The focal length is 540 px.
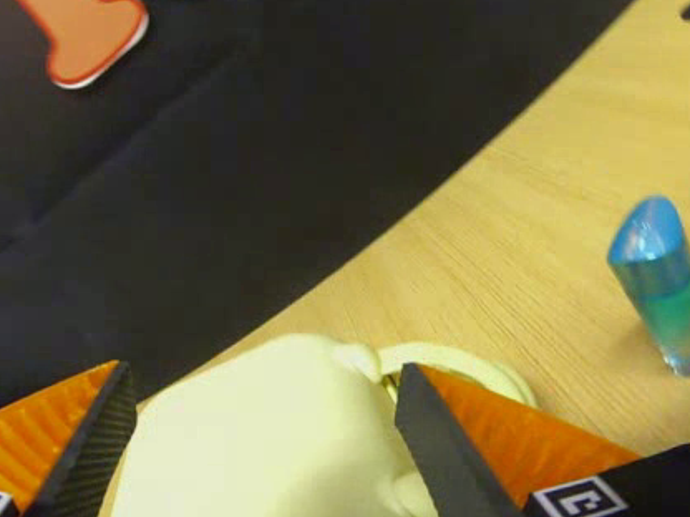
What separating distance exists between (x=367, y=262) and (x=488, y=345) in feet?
0.838

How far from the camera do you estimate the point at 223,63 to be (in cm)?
50.8

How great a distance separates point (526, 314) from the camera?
416 mm

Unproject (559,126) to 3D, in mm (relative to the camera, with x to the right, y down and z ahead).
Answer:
(253, -158, 561)

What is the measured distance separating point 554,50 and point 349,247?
38.1 centimetres

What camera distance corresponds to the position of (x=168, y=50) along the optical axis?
1.588 feet

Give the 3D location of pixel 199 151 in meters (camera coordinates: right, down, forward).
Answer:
(-0.160, -0.132, 0.559)

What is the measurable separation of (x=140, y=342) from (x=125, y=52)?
438 mm

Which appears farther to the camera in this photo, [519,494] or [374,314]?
[374,314]

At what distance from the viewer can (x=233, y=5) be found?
0.475 metres

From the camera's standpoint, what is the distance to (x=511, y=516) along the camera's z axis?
0.083 metres

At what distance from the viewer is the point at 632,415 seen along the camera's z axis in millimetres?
283

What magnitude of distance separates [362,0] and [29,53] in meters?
0.368

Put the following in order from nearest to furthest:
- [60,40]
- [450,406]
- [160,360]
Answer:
[450,406], [60,40], [160,360]

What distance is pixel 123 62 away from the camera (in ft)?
1.567

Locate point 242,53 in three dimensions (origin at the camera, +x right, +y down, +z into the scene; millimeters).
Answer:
(-104, -242, 508)

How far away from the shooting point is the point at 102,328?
664 mm

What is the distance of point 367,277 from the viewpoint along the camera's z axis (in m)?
0.626

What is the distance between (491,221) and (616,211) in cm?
14.7

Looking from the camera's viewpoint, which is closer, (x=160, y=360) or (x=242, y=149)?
(x=242, y=149)

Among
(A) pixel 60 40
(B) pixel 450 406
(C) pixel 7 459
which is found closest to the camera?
(C) pixel 7 459

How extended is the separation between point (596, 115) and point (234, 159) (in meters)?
0.412

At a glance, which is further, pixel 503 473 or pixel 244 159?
pixel 244 159
